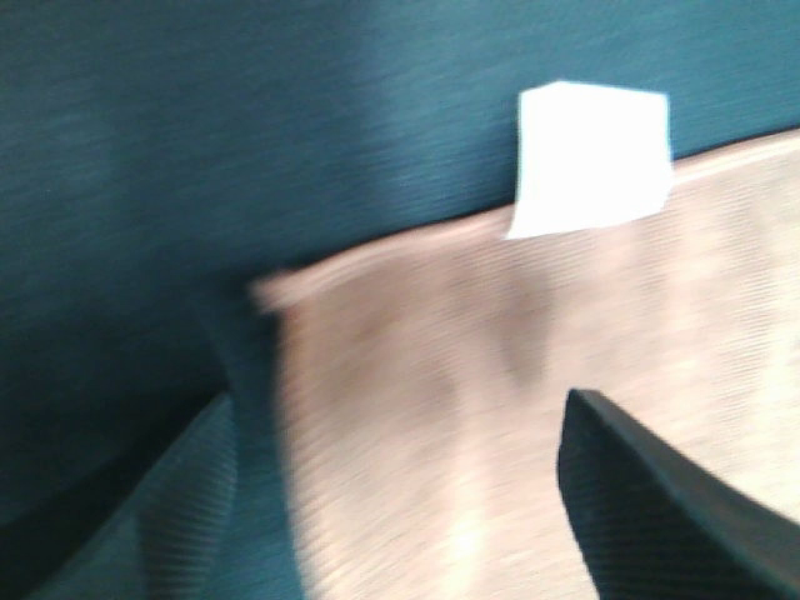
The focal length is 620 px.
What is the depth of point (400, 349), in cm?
12.8
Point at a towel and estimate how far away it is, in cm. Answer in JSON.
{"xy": [500, 339], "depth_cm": 13.4}
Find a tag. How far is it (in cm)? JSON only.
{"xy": [589, 158], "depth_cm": 13.0}
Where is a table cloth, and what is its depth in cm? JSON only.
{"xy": [250, 124], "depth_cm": 10.9}
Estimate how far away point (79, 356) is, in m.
0.11
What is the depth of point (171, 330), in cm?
11.2
